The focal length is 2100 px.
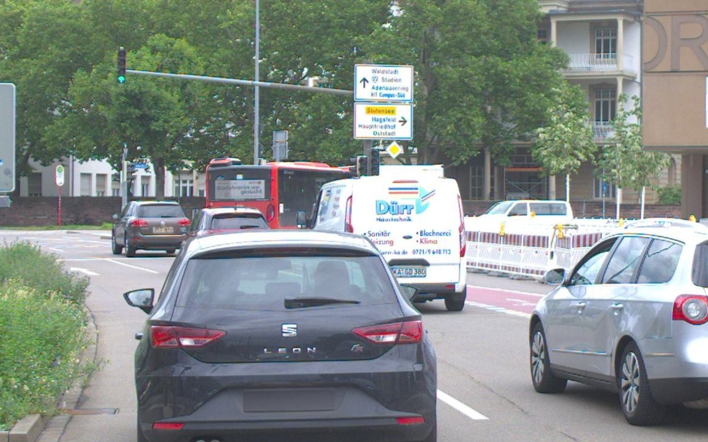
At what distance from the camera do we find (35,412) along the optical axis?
606 inches

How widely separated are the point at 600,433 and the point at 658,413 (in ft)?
1.97

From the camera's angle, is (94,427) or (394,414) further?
(94,427)

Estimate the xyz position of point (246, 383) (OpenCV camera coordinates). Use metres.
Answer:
(-0.57, 0.86, 11.10)

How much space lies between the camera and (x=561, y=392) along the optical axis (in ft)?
57.7

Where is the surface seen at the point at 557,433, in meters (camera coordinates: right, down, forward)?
(1.49, 1.54, 15.32)

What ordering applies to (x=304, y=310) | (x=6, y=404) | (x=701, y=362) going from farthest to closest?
(x=6, y=404), (x=701, y=362), (x=304, y=310)

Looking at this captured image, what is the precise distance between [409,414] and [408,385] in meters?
0.20

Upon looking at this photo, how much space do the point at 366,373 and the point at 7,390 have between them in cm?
540

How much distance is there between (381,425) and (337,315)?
0.64 metres

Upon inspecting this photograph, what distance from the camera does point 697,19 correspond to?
5023cm

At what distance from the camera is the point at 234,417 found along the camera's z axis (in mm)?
11073

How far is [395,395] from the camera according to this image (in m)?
11.2

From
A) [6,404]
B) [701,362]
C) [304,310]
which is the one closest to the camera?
[304,310]

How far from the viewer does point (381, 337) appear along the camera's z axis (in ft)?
36.8

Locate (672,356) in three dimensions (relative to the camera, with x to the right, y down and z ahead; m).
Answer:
(2.20, 0.93, 14.47)

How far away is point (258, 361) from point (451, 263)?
18623 mm

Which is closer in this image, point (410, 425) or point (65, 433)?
point (410, 425)

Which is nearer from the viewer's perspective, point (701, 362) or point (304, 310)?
point (304, 310)

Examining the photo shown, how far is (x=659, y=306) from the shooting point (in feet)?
49.0

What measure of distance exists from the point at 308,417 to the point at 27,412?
4358 millimetres

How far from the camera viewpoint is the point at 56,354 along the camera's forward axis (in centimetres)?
1621

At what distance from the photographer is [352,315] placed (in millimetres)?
11264
